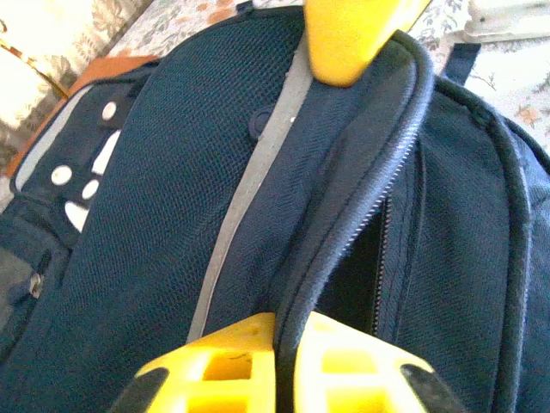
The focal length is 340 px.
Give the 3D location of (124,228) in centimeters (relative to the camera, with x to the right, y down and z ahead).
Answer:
(-7.2, 1.0, 15.6)

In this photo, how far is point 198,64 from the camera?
150mm

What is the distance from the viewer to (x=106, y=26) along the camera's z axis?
1.785ft

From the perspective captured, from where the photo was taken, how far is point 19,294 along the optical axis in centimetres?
21.2

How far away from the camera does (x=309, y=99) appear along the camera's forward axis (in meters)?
0.12

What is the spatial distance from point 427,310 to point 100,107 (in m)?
0.27

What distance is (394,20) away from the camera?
0.10 m

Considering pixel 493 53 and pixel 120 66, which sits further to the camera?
pixel 120 66

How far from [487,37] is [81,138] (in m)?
0.38

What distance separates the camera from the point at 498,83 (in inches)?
11.51

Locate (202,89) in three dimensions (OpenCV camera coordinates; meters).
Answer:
(-0.033, -0.051, 0.145)

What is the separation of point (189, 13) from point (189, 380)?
1.901 ft

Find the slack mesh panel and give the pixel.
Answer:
[163,189]

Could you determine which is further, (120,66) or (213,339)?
(120,66)

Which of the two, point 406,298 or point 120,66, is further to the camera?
point 120,66

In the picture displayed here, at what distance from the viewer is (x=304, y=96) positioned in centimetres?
11.9

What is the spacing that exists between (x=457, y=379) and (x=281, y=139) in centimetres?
9.5

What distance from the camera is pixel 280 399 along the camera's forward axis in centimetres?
6.9
